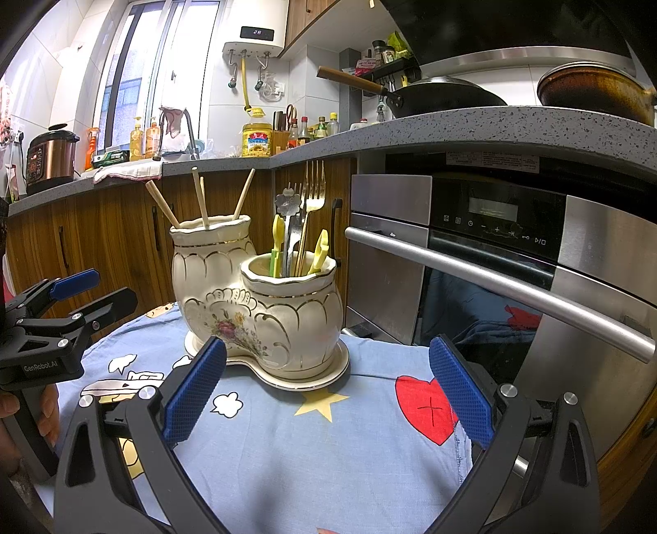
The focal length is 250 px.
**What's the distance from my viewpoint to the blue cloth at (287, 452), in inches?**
The blue cloth at (287, 452) lies at roughly 6.1 in from the camera.

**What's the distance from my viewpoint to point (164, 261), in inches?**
Point (164, 261) lies at roughly 29.2 in from the camera.

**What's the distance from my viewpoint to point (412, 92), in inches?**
Point (412, 92) lies at roughly 18.3 in from the camera.

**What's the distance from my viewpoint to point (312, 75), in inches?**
Point (312, 75) lies at roughly 41.9 in from the camera.

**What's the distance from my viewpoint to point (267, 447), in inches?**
Point (267, 447) lies at roughly 6.2 in from the camera.

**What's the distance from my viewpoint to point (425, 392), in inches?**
Point (425, 392) lies at roughly 8.3 in from the camera.

